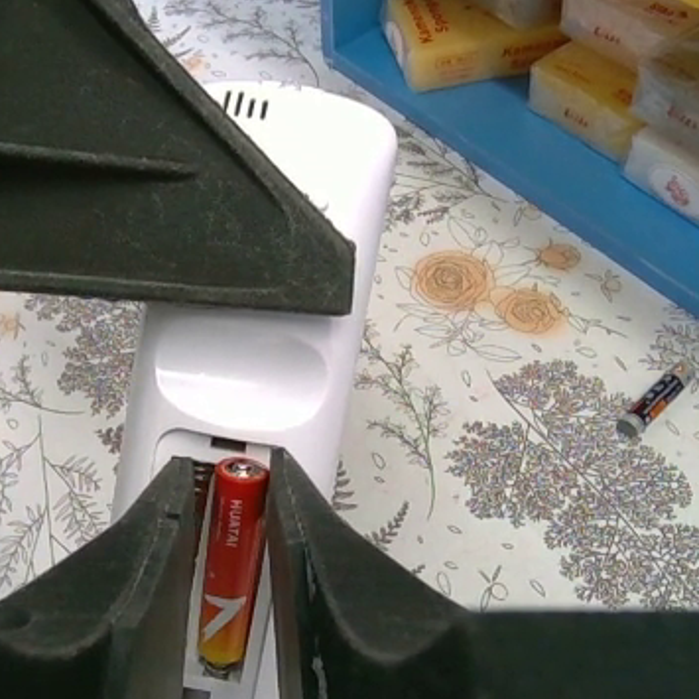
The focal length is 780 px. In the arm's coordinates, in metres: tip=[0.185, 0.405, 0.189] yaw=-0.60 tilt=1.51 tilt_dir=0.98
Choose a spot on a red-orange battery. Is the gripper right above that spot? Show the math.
Red-orange battery: at (241, 487)
Spot straight below the gripper: (231, 478)
Gap right in the image ~ 0.002 m
Gap up in the image ~ -0.003 m
Image right, in the arm's axes = (cos(yaw), sin(yaw)) = (cos(-0.60), sin(-0.60)) = (0.825, -0.565)
Image up, in the arm's axes = (-sin(yaw), cos(yaw)) = (0.565, 0.825)
Move = gap right * image right + gap up * image up = 0.002 * (0.825, -0.565) + (-0.003) * (0.565, 0.825) = (0.000, -0.004) m
New position = tip + move = (0.185, 0.405) + (0.000, -0.004) = (0.185, 0.401) m
Length of the move = sqrt(0.000**2 + (-0.004)**2) = 0.004 m
Lined up (within 0.02 m)? 0.004 < 0.02, so yes
